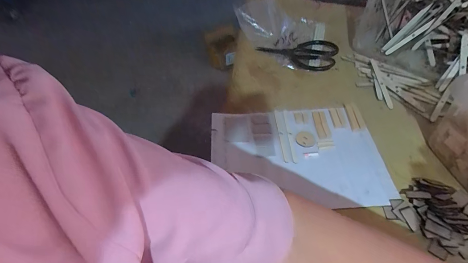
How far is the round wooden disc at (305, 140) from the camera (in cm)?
47.9
